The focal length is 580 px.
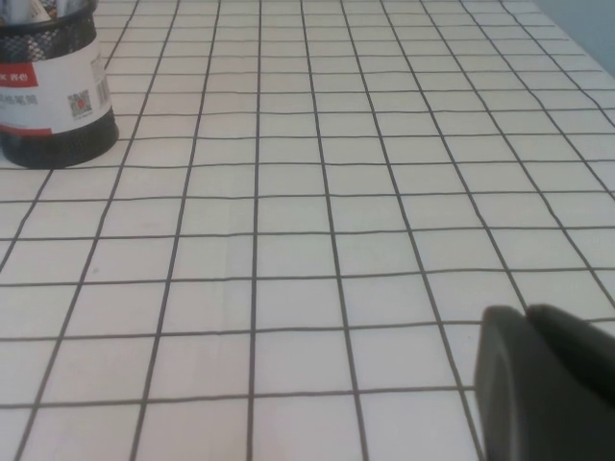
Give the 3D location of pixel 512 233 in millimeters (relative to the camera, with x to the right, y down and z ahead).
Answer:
(130, -2, 357)

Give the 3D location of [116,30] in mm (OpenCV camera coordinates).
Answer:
(-193, -219, 617)

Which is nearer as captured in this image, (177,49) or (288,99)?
(288,99)

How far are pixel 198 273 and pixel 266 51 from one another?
12.72 inches

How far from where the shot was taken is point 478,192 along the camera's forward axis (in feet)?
1.282

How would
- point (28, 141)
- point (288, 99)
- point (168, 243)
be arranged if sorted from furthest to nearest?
point (288, 99) > point (28, 141) > point (168, 243)

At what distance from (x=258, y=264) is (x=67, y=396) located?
0.121m

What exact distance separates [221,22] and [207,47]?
0.070 m

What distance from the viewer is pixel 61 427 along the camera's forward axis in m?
0.252

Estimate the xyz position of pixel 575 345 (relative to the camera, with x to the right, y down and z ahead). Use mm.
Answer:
(44, 18, 95)

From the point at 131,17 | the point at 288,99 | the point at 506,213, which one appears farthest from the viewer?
the point at 131,17

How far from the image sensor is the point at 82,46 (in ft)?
1.251

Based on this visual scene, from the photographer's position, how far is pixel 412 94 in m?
0.504

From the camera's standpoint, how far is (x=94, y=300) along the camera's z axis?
1.021 ft

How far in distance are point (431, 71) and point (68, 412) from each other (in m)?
0.430

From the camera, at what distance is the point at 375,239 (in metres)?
0.351

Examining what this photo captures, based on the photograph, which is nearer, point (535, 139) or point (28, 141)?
point (28, 141)

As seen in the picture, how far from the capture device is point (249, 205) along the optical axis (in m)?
0.378

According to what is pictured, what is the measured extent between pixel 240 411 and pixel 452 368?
0.102 metres

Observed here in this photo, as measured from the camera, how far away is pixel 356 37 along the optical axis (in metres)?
0.605

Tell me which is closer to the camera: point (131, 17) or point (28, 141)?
point (28, 141)

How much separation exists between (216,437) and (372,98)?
337 mm

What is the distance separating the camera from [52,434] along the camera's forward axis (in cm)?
25.0
